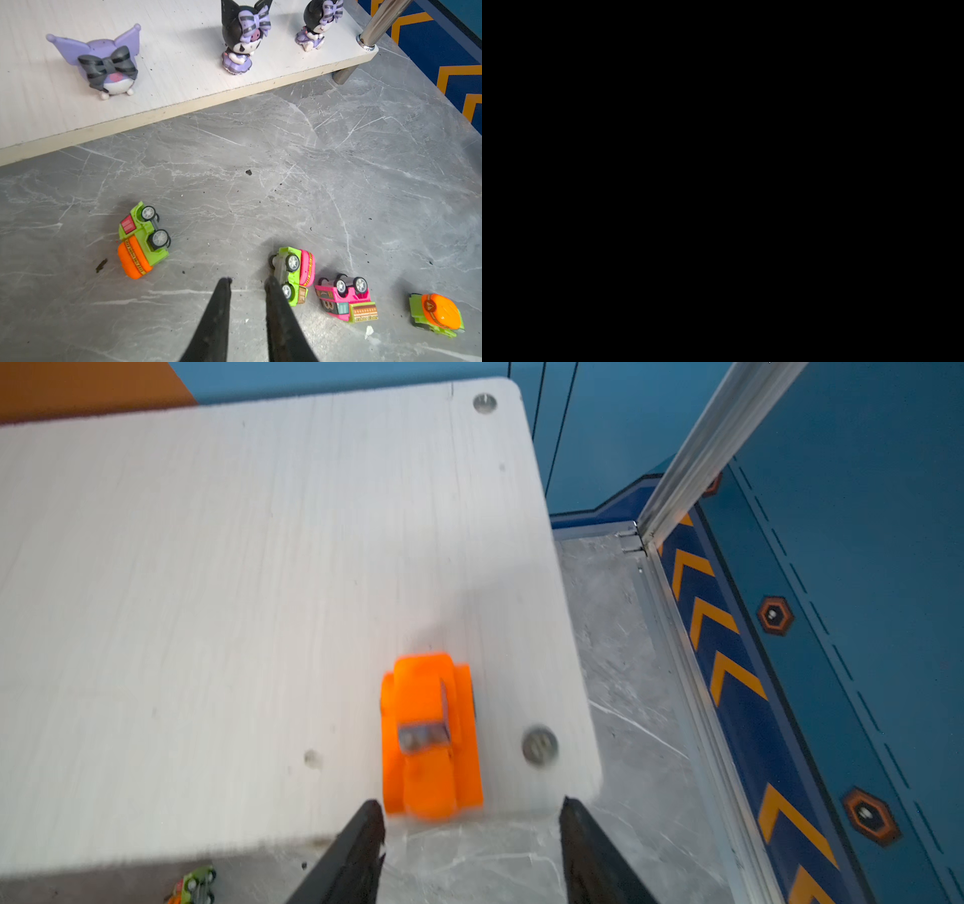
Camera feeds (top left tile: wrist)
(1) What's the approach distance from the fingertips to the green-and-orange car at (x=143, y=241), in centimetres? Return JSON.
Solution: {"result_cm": 6.8}
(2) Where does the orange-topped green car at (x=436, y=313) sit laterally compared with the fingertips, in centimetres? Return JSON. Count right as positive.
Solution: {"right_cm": 18.4}
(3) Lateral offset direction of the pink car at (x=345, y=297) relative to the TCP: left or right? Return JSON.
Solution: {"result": "right"}
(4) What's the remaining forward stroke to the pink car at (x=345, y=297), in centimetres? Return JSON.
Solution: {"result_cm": 6.1}
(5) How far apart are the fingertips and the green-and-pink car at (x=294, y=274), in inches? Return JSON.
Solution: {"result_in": 4.4}
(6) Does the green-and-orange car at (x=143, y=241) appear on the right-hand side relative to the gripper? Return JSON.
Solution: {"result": false}
